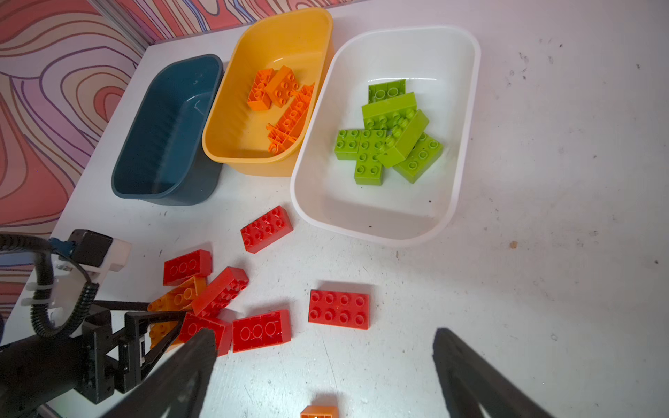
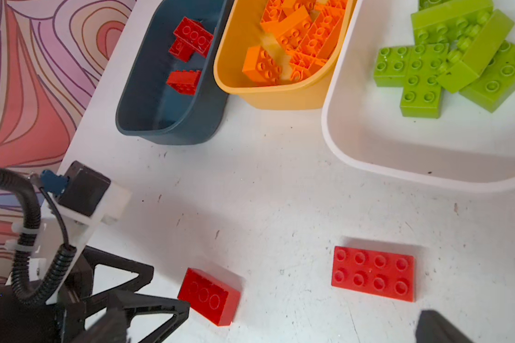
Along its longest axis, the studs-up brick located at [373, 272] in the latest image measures 0.064 meters.
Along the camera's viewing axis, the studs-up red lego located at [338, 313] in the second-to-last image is 0.243 meters out.
